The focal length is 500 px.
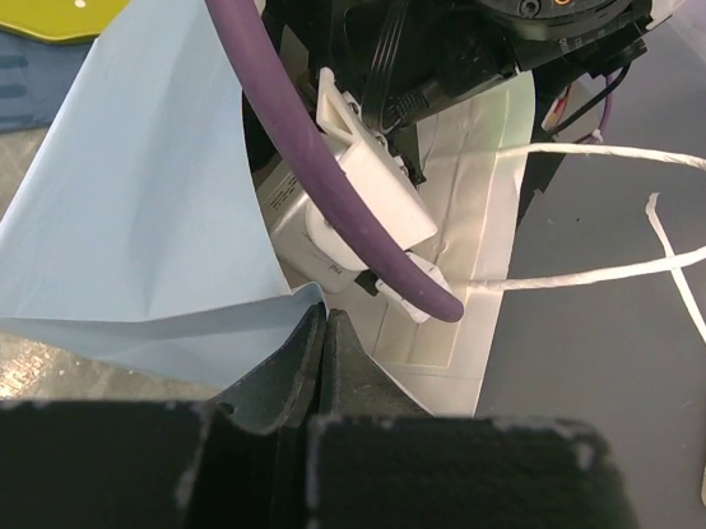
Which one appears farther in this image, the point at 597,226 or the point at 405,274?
the point at 597,226

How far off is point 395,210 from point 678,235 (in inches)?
22.25

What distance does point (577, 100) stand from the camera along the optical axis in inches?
22.68

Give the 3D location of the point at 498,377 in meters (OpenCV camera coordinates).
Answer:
(0.135, 0.105, 0.461)

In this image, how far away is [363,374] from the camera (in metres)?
0.09

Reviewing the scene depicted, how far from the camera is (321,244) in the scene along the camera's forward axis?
16.0cm

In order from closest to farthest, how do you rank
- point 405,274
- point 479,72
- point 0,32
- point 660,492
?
point 405,274
point 479,72
point 0,32
point 660,492

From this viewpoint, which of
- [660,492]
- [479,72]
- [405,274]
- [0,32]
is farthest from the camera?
[660,492]

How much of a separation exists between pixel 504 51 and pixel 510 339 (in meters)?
0.34

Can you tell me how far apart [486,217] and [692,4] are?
66.9cm

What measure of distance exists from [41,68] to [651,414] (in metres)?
0.65

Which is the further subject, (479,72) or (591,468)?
(479,72)

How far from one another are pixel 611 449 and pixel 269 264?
49.0 cm

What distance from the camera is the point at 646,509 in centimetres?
49.5

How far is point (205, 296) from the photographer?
0.14 m

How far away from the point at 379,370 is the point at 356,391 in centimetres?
1.3

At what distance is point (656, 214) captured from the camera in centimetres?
58.4

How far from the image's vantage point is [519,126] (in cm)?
25.1

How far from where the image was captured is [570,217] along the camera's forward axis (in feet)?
1.75

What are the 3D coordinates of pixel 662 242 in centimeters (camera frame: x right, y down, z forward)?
(35.9, -2.5, 57.6)

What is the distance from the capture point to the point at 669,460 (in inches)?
20.39

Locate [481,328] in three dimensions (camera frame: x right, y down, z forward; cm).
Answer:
(5.8, 2.9, 22.5)

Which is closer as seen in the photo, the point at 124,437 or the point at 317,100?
the point at 124,437
